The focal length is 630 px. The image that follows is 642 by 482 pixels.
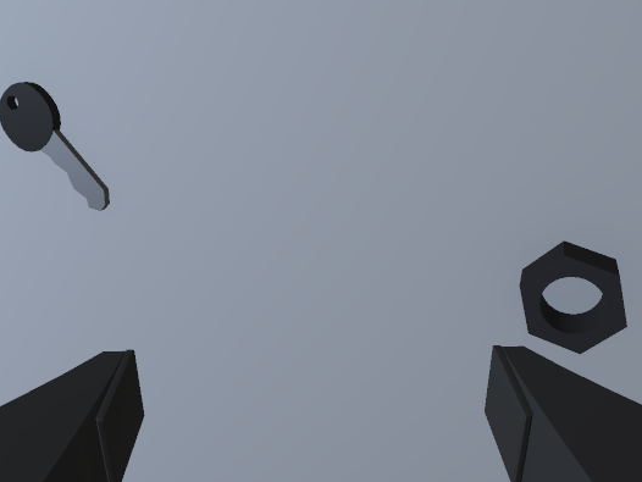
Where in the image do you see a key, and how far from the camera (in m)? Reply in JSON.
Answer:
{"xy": [46, 137], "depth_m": 0.175}

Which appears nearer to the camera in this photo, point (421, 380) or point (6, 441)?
point (6, 441)

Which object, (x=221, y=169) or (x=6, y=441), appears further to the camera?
(x=221, y=169)

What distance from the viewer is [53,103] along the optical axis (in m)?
0.173

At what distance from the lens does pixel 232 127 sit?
0.516 ft

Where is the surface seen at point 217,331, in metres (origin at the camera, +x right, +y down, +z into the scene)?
(-0.029, 0.025, 0.179)

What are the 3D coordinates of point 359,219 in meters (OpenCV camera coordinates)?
(0.009, -0.005, 0.153)

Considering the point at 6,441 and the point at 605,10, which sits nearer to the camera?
the point at 6,441

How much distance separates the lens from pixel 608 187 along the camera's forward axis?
0.433 feet

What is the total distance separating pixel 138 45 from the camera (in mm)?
159

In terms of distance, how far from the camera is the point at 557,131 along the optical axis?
0.132m

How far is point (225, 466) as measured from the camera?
194 millimetres

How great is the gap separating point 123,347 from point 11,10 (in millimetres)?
101

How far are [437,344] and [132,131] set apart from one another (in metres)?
0.097

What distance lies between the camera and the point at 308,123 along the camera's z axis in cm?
15.0

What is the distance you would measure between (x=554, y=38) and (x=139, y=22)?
0.098 meters

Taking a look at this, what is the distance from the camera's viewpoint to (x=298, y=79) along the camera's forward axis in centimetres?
14.8

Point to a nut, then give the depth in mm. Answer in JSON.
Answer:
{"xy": [573, 325], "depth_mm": 137}

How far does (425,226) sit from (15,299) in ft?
0.448
